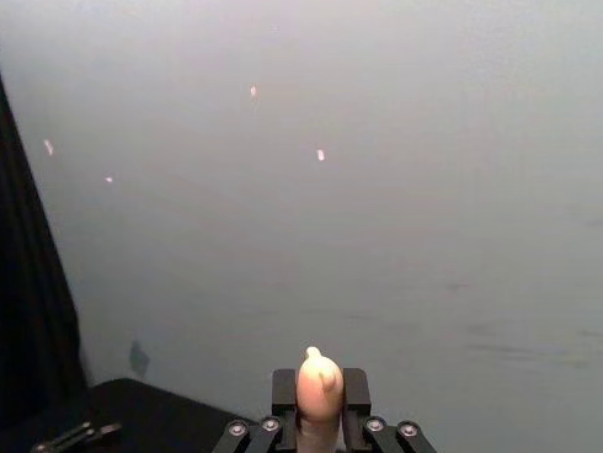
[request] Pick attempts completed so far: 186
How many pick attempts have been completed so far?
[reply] So far, 186 pick attempts have been completed.
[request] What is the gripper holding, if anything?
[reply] The gripper is holding a rounded, peach-coloured object with a small nub on top.
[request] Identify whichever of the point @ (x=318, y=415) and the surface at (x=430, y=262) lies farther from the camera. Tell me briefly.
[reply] The surface at (x=430, y=262), I'd say.
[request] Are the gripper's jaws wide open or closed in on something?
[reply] closed in on something
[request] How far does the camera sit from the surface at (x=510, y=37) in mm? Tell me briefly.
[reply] The camera is 379 millimeters from the surface at (x=510, y=37).
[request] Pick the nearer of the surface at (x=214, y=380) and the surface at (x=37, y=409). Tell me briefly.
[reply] The surface at (x=214, y=380) is closer.
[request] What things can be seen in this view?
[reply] gripper jaws, rounded peach-coloured object, pale grey surface, black material, small dark metal-looking item
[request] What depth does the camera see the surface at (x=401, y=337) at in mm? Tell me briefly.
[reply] 506 millimeters, roughly.
